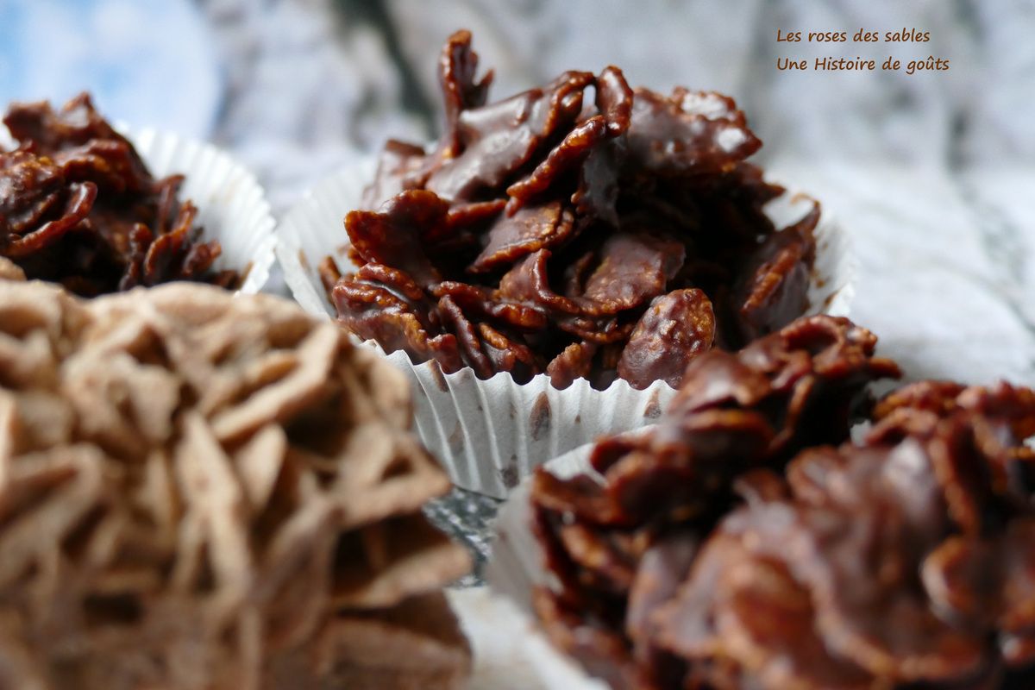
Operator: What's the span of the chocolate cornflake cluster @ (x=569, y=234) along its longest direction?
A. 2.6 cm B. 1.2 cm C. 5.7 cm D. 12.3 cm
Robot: C
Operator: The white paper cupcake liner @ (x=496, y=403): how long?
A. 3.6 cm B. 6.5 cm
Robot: B
